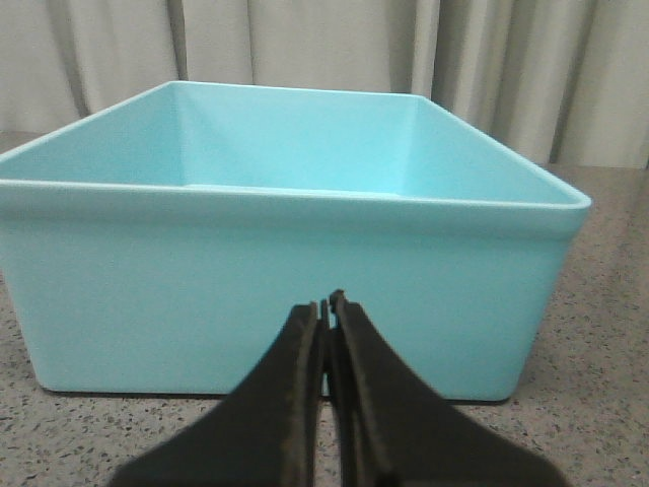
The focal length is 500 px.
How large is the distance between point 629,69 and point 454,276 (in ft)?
1.955

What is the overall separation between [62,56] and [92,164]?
0.439m

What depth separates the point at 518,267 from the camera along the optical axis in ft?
0.645

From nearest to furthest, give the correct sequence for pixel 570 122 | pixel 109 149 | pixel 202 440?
pixel 202 440 < pixel 109 149 < pixel 570 122

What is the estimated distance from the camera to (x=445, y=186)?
35.8cm

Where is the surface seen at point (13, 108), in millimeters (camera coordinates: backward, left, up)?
(-663, 412, 149)

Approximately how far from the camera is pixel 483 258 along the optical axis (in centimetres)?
19.4

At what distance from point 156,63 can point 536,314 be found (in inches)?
22.31

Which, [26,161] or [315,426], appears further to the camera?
[26,161]

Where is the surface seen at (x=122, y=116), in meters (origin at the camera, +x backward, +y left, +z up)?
(-0.338, 0.137, 0.071)

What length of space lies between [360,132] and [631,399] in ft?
1.042

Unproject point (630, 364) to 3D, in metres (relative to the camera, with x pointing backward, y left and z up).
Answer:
(-0.268, -0.163, -0.077)

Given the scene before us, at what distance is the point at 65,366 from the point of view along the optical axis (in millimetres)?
217

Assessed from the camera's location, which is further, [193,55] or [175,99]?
[193,55]

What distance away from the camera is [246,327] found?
20.8cm

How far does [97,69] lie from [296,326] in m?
0.646

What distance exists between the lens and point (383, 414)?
71 mm

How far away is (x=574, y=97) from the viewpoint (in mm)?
686

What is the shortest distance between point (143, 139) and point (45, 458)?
243mm

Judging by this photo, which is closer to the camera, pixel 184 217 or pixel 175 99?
pixel 184 217

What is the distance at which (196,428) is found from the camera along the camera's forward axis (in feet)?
0.217

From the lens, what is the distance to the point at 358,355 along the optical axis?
0.092 meters

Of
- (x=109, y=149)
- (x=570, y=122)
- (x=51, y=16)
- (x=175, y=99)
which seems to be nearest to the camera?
(x=109, y=149)
